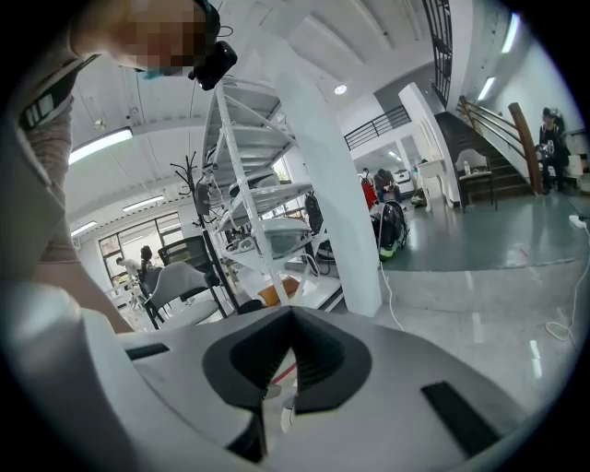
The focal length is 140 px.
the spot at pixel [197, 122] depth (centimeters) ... 143.5
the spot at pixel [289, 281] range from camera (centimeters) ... 117.1
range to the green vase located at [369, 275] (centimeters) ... no green vase in this image
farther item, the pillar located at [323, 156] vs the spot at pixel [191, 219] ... spot at pixel [191, 219]
